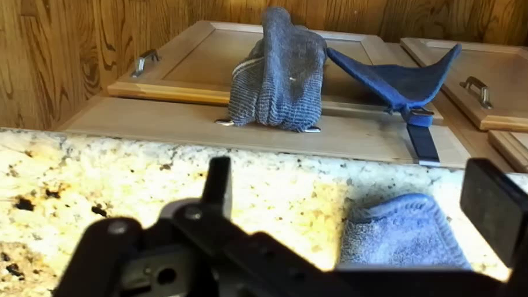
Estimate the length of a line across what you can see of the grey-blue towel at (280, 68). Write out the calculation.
Actual size ≈ 11.6 cm
Edges: (239, 64), (324, 73)
Apparent size = √((324 − 239)² + (73 − 64)²) = 85 px
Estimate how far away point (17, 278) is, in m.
0.480
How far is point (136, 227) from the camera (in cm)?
10.9
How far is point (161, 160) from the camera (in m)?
0.406
